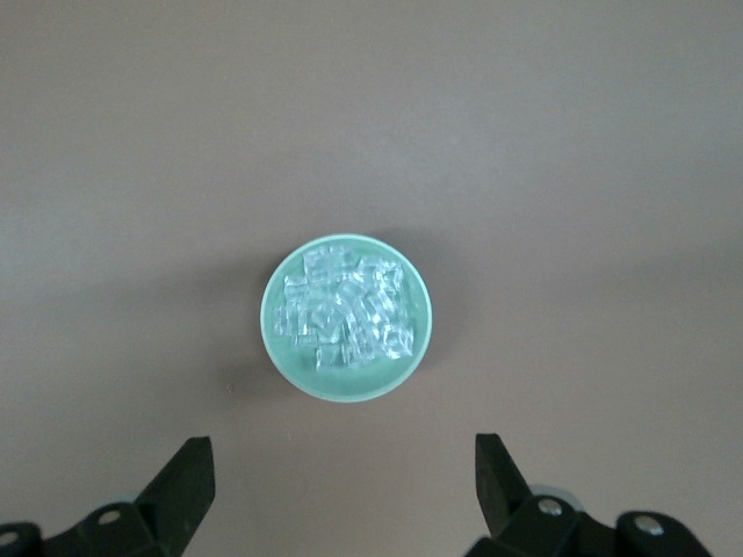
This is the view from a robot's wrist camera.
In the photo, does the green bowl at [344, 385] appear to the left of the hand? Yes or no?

yes

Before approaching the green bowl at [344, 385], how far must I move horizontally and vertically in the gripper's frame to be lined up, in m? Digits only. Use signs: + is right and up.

[-0.012, -0.053]

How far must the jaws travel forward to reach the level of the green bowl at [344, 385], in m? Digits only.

0.208

